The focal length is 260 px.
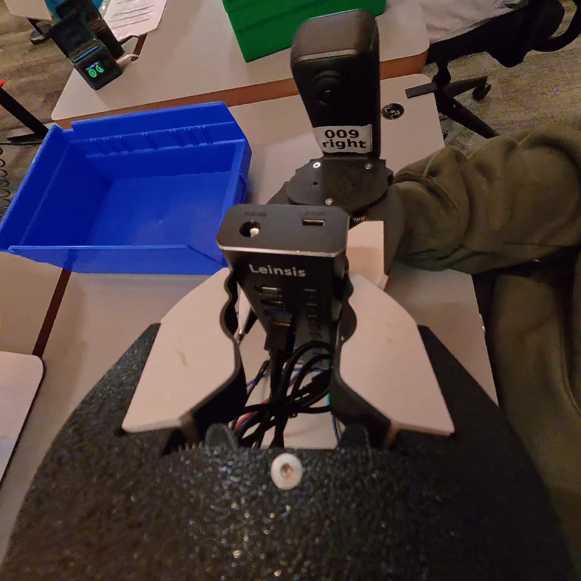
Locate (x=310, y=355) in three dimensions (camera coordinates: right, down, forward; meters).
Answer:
(0.012, 0.043, 0.168)

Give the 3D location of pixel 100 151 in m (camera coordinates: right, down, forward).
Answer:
(-0.310, -0.225, 0.422)

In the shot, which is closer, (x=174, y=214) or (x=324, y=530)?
(x=324, y=530)

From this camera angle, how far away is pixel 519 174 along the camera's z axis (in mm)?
246

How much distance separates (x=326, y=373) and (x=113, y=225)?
457mm

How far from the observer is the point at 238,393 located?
0.236 ft

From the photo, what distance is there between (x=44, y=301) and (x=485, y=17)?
3.931 ft

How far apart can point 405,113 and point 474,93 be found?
129.3 cm

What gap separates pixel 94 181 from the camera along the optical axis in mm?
446

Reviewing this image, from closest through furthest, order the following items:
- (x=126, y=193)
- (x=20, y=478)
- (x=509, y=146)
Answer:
(x=509, y=146)
(x=20, y=478)
(x=126, y=193)

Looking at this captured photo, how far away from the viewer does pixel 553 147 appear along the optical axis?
0.245 meters

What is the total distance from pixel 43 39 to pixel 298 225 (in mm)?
3930

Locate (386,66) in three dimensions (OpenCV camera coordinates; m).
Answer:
(0.158, -0.372, 0.438)

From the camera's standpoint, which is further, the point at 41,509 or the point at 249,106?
the point at 249,106

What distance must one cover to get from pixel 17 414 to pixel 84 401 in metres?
0.444

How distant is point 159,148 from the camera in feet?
1.327

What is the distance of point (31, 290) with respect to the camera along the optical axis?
42.2 centimetres

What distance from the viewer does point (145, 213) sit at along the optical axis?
0.432 metres

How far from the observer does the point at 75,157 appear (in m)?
0.417

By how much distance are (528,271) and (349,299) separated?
0.318 m

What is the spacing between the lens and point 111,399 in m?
0.065

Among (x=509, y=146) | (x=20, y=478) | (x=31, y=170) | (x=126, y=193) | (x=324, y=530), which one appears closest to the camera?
(x=324, y=530)

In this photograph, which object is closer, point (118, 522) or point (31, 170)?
point (118, 522)
